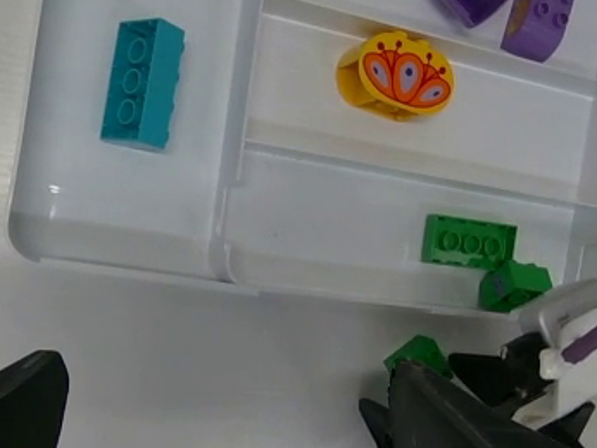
The z-distance from the camera to the small green plastic brick located at (465, 243) is 43.6 cm.
The horizontal offset in the image from the tool tip to the small green plastic brick located at (465, 243) is 14.3 cm to the right.
